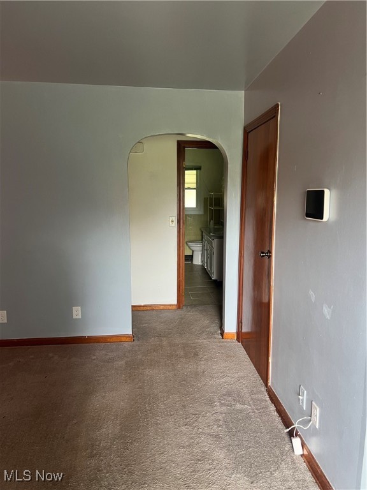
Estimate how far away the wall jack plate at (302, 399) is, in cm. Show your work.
Endpoints: (302, 385), (302, 408)
Actual span ≈ 13.0 cm
Span in pixels = 408 − 385 = 23 px
Focal length ≈ 370 px
Depth = focal length × actual span / span in pixels = 370 × 13.0 / 23 = 209.1 cm
